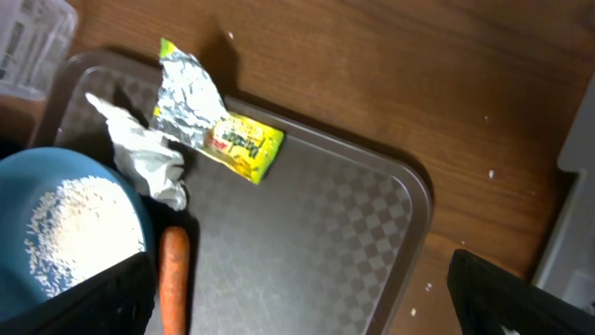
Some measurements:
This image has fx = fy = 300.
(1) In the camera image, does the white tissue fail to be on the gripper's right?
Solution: Yes
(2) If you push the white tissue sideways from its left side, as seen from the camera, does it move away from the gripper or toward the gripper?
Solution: Toward the gripper
